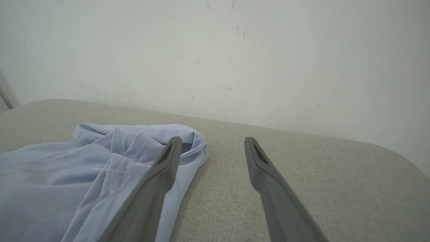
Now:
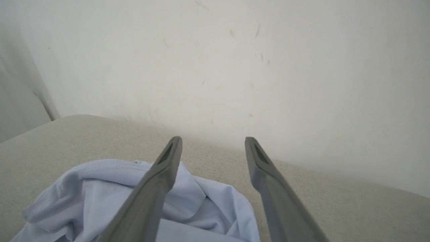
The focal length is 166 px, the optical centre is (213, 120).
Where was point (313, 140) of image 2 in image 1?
[284, 107]
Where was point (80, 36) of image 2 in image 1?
[45, 11]
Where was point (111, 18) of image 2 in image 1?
out of view
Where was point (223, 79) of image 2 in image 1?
[202, 53]
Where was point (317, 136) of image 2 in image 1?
[288, 104]
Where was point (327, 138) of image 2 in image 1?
[296, 104]
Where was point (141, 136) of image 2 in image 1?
[123, 110]
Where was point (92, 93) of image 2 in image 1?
[59, 76]
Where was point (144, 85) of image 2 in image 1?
[120, 63]
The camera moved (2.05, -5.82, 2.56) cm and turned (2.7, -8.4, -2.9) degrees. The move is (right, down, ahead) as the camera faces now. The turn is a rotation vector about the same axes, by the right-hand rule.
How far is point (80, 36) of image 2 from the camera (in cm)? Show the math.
In image 1: (45, 11)
Lens distortion: too large to triangulate
Depth ~ 59.1 cm
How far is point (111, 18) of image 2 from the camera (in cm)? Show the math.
In image 1: out of view, so can't triangulate
Depth ~ 51.0 cm
